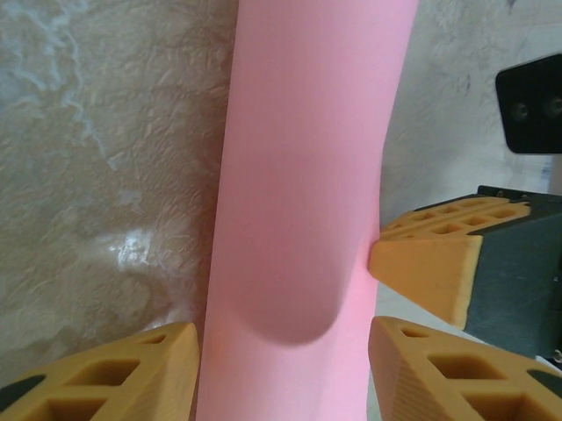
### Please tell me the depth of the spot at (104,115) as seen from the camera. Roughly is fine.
76 millimetres.

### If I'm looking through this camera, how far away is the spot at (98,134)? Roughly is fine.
76 millimetres.

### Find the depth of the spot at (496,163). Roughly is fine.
312 millimetres.

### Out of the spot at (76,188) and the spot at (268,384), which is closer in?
The spot at (76,188).

